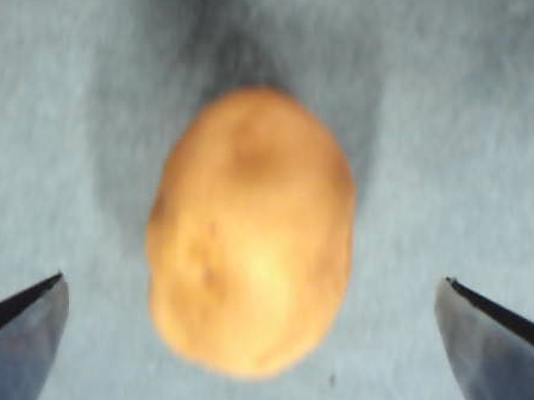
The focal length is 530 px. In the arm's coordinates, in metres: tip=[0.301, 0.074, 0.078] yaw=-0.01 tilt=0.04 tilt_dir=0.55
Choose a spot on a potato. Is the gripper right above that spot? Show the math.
Potato: at (252, 247)
Where the gripper would land: (260, 274)
Gap right in the image ≈ -0.002 m
Gap up in the image ≈ 0.007 m
Image right, in the arm's axes = (cos(yaw), sin(yaw)) = (cos(-0.01), sin(-0.01)) = (1.000, -0.010)
Image up, in the arm's axes = (-sin(yaw), cos(yaw)) = (0.010, 1.000)
Move = gap right · image right + gap up · image up = -0.002 · (1.000, -0.010) + 0.007 · (0.010, 1.000) = (-0.002, 0.007) m
Target = tip + move = (0.301, 0.074) + (-0.002, 0.007) = (0.299, 0.081) m
Length of the move = √((-0.002)² + 0.007²) = 0.007 m
Lined up (within 0.02 m)? 0.007 < 0.02, so yes
